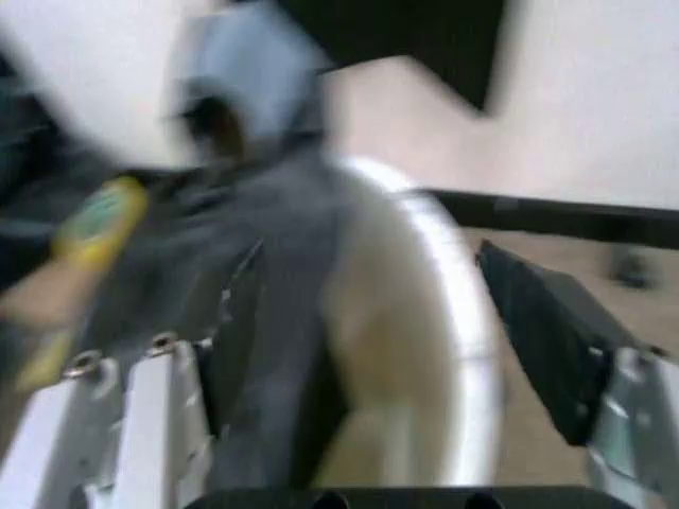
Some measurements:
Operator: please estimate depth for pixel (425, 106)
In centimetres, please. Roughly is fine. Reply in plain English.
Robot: The range from the camera to pixel (425, 106) is 44 centimetres.
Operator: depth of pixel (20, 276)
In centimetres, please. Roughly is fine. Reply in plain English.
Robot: Pixel (20, 276) lies at roughly 59 centimetres from the camera.
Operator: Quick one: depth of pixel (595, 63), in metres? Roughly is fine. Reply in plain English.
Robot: The camera is separated from pixel (595, 63) by 0.35 metres.
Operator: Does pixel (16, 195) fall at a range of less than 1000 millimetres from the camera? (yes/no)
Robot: yes
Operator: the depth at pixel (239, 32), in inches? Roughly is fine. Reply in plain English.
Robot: In this image, the depth of pixel (239, 32) is roughly 9 inches.
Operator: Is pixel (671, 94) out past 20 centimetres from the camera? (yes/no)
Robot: yes
